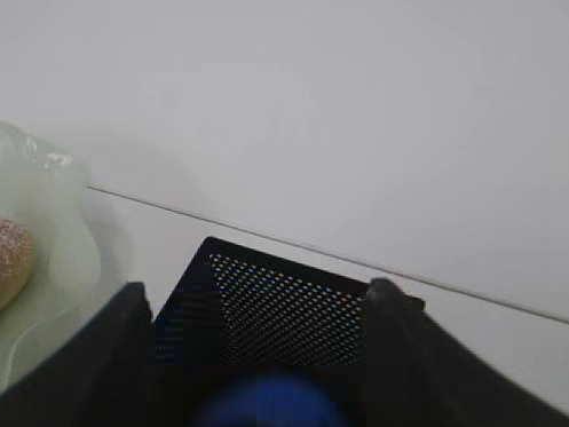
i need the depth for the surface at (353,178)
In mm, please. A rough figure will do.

Its depth is about 345 millimeters.

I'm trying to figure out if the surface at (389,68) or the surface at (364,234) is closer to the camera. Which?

The surface at (364,234) is nearer the lens.

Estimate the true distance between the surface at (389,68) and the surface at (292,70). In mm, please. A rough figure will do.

Looks like 72 millimeters.

